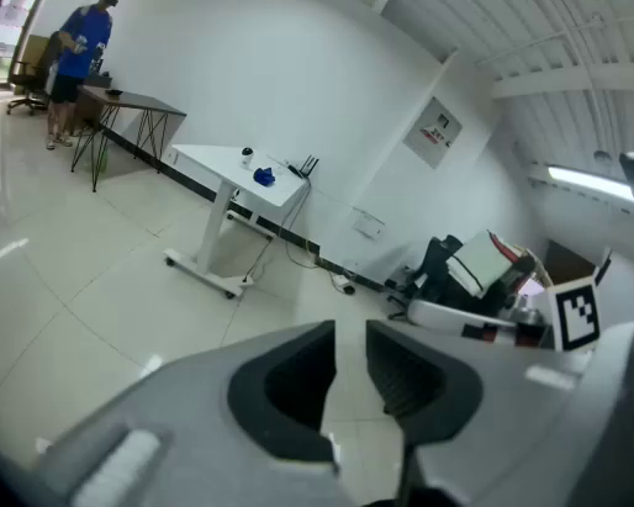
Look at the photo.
excess range of the spot at 429,225 relative to the spot at 221,306 = 2.4 feet
Distance (the spot at 294,199, the spot at 429,225) = 4.9 feet
the spot at 375,137 depth estimate = 5.1 feet
